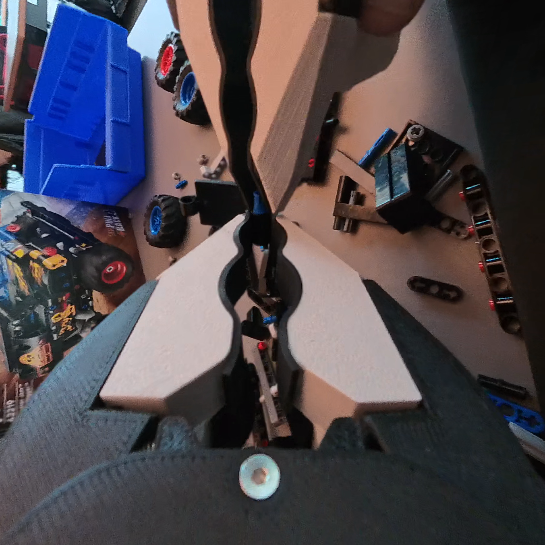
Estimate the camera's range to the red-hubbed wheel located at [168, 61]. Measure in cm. 32.1 centimeters
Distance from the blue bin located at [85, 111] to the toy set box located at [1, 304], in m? 0.396 meters
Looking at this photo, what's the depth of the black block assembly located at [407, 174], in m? 0.146 meters
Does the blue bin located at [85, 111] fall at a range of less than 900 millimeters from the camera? yes
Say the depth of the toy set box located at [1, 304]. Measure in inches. 11.4 inches
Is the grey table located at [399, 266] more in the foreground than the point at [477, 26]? no
